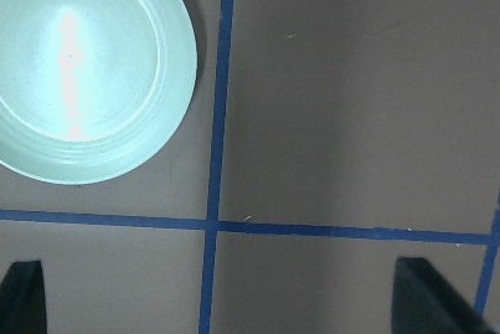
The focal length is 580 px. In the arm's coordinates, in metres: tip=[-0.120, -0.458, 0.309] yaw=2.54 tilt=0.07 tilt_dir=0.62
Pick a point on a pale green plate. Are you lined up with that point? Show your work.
Pale green plate: pixel (65, 45)
Going straight down, the gripper lands at: (208, 74)
Gap right in the picture ≈ -0.110 m
Gap up in the picture ≈ 0.025 m
Picture right, in the arm's axes = (cos(yaw), sin(yaw)) = (cos(2.54), sin(2.54)) = (-0.824, 0.566)
Picture up, in the arm's axes = (-sin(yaw), cos(yaw)) = (-0.566, -0.824)
Move = gap right * picture right + gap up * picture up = -0.110 * (-0.824, 0.566) + 0.025 * (-0.566, -0.824) = (0.076, -0.083) m
New position = tip + move = (-0.120, -0.458) + (0.076, -0.083) = (-0.044, -0.541) m
Length of the move = sqrt(0.076^2 + (-0.083)^2) = 0.113 m
Lined up (within 0.02 m)? 0.113 >= 0.02, so no
